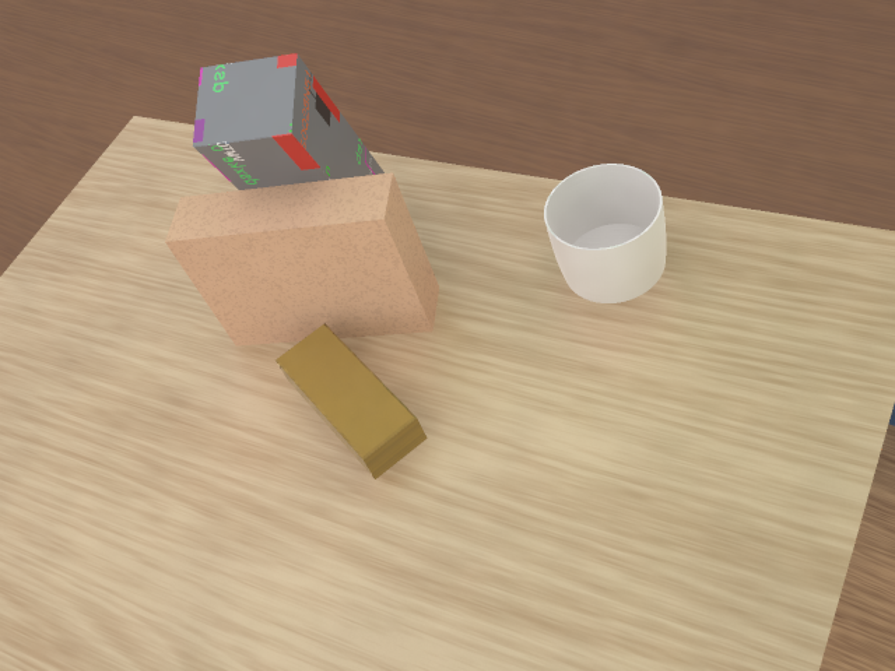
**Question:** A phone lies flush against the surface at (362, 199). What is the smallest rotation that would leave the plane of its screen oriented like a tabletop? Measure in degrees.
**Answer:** 0 deg

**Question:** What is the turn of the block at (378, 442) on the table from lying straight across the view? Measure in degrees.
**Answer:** 53 deg

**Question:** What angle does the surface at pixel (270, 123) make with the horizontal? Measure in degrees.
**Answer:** 19 deg

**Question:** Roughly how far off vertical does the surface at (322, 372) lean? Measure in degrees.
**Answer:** 90 deg

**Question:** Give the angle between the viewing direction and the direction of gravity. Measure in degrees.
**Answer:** 40 deg

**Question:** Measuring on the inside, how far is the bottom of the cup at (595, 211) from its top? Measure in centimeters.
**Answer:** 4.2 cm

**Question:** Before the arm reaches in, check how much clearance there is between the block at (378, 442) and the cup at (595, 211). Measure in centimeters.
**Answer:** 10.8 cm

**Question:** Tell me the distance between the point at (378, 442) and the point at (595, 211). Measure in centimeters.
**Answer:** 17.5 cm

